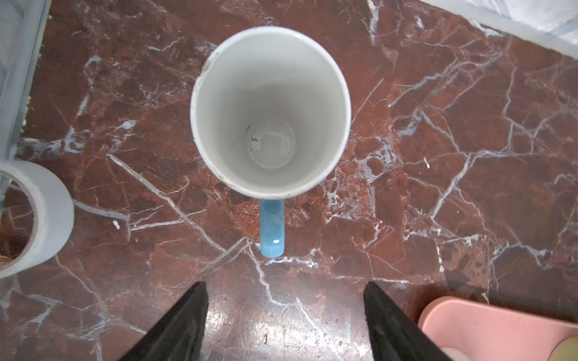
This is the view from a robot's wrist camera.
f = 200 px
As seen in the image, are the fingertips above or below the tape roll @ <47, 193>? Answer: below
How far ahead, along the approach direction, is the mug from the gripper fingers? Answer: 141mm
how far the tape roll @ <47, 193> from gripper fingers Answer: 225mm
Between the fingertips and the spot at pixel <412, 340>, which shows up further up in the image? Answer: the fingertips
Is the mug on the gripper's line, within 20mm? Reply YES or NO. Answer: NO
